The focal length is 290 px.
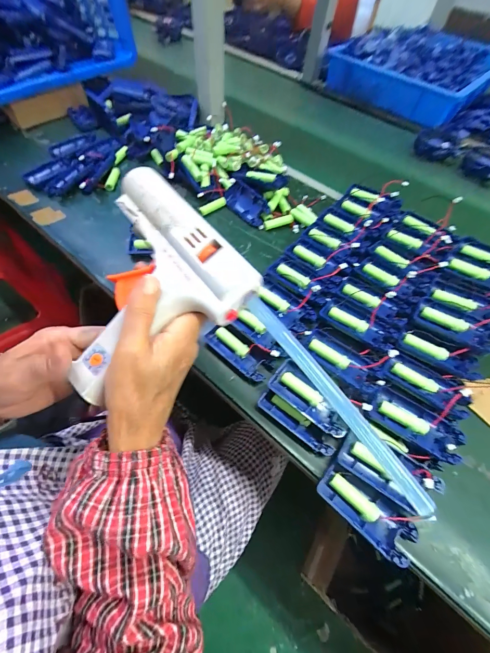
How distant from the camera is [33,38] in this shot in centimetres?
62.0

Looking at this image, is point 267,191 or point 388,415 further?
point 267,191

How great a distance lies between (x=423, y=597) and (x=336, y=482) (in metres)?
0.83

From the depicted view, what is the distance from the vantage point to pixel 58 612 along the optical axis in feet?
0.65

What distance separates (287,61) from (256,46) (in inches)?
8.23

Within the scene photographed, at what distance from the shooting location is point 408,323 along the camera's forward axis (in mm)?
369

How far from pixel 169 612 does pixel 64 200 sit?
1.937ft

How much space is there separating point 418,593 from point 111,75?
4.863ft

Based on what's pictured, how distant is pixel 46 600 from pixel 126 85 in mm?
853

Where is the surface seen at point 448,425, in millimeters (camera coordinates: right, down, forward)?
(218, 106, 313)

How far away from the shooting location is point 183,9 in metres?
1.06

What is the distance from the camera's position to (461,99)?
65.2 centimetres

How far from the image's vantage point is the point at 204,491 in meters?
0.44

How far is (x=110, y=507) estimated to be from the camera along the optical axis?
0.617ft

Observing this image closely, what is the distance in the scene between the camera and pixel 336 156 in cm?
66.0

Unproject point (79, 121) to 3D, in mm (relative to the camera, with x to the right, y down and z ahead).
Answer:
(-360, -447, 636)

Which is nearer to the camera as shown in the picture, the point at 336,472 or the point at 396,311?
the point at 336,472

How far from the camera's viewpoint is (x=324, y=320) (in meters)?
0.38

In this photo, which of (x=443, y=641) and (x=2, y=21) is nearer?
(x=2, y=21)

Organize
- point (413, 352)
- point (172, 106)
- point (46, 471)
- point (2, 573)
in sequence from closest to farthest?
point (2, 573), point (46, 471), point (413, 352), point (172, 106)

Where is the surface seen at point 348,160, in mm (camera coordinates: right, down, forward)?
(230, -370, 651)

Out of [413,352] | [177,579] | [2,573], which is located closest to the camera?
[2,573]

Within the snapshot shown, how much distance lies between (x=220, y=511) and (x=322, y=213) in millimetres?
479
